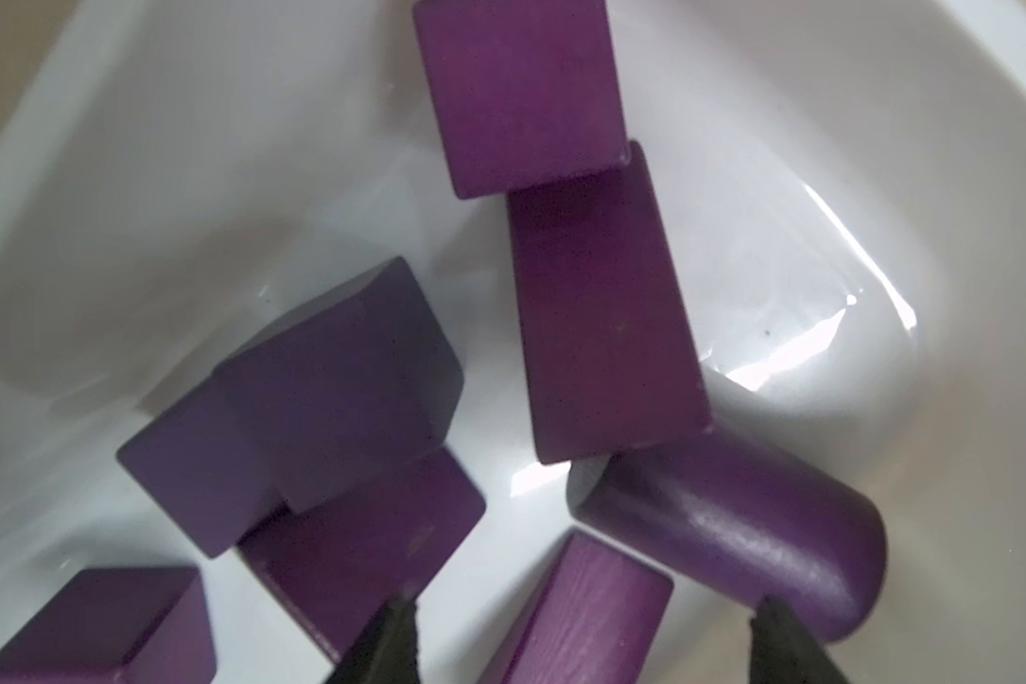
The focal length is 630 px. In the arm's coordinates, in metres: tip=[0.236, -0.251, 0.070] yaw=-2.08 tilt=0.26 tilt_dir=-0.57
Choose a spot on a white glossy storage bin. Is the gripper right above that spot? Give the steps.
White glossy storage bin: at (897, 294)
Where the gripper would land: (585, 517)
Gap right in the picture ~ 0.069 m
Gap up in the picture ~ 0.035 m
Picture right, in the arm's axes = (cos(yaw), sin(yaw)) = (cos(-2.08), sin(-2.08)) = (-0.487, -0.873)
Picture up, in the arm's axes = (-sin(yaw), cos(yaw)) = (0.873, -0.487)
Move = gap right * picture right + gap up * picture up = 0.069 * (-0.487, -0.873) + 0.035 * (0.873, -0.487) = (-0.003, -0.077) m
Target = tip + move = (0.236, -0.251) + (-0.003, -0.077) = (0.233, -0.328) m
Distance to move = sqrt((-0.003)**2 + (-0.077)**2) = 0.077 m
Lined up (within 0.02 m)? 0.077 >= 0.02, so no
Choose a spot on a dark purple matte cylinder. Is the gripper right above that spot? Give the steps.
Dark purple matte cylinder: at (715, 503)
Where the gripper would land: (585, 517)
Gap right in the picture ~ 0.024 m
Gap up in the picture ~ 0.003 m
Picture right, in the arm's axes = (cos(yaw), sin(yaw)) = (cos(-2.08), sin(-2.08)) = (-0.487, -0.873)
Picture up, in the arm's axes = (-sin(yaw), cos(yaw)) = (0.873, -0.487)
Move = gap right * picture right + gap up * picture up = 0.024 * (-0.487, -0.873) + 0.003 * (0.873, -0.487) = (-0.009, -0.022) m
Target = tip + move = (0.236, -0.251) + (-0.009, -0.022) = (0.227, -0.273) m
Distance to move = sqrt((-0.009)**2 + (-0.022)**2) = 0.024 m
Lined up (within 0.02 m)? 0.024 >= 0.02, so no
